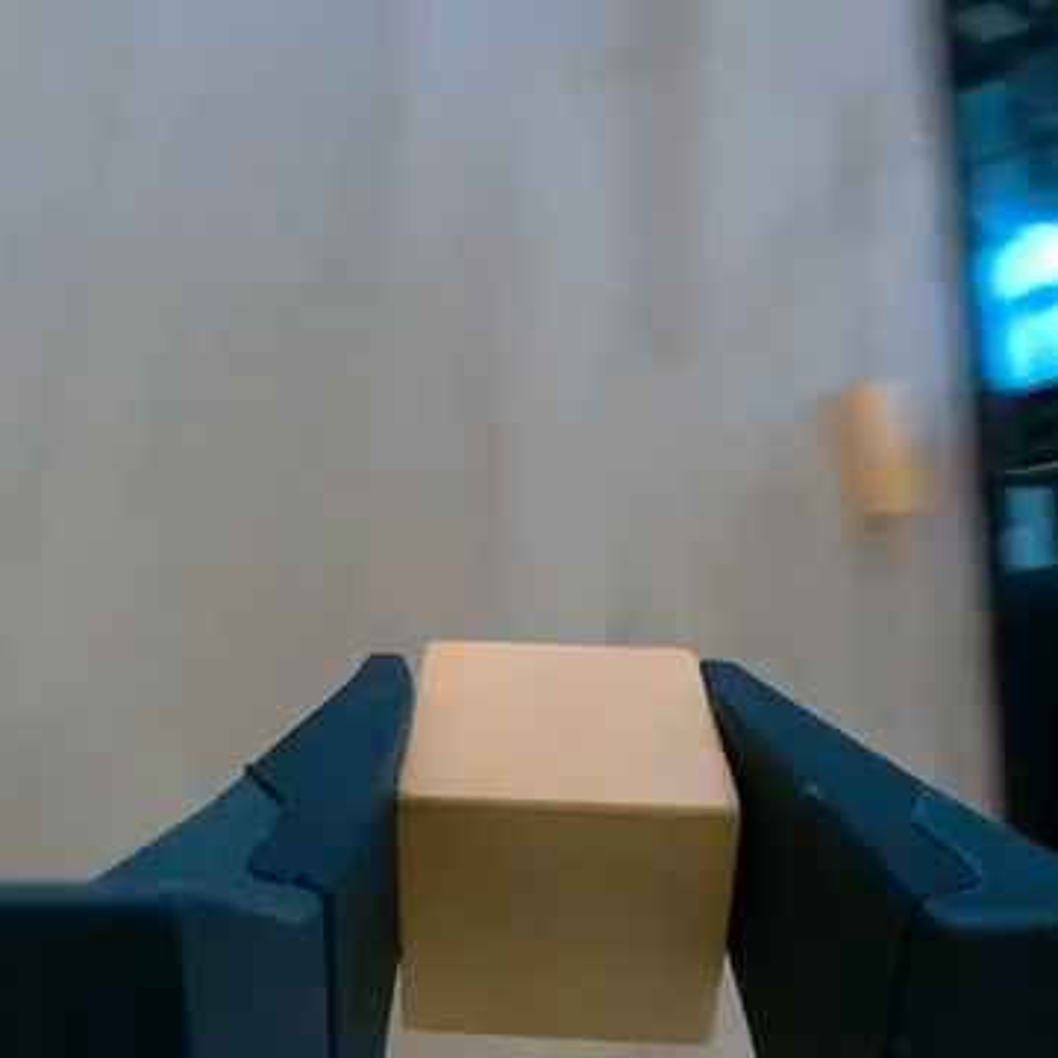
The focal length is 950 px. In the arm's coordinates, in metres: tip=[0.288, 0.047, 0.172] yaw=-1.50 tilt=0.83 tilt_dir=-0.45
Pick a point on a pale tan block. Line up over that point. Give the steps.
Pale tan block: at (568, 839)
Where the gripper would land: (560, 706)
Error right in the picture ≈ -0.010 m
Error up in the picture ≈ -0.015 m
Picture right, in the arm's axes = (cos(yaw), sin(yaw)) = (cos(-1.50), sin(-1.50)) = (0.071, -0.997)
Picture up, in the arm's axes = (-sin(yaw), cos(yaw)) = (0.997, 0.071)
Move = error right × picture right + error up × picture up = -0.010 × (0.071, -0.997) + (-0.015) × (0.997, 0.071) = (-0.016, 0.009) m
Goal = tip + move = (0.288, 0.047) + (-0.016, 0.009) = (0.272, 0.056) m
Distance to move = √((-0.016)² + 0.009²) = 0.018 m
Lined up before moving (within 0.02 m)? 0.018 < 0.02, so yes
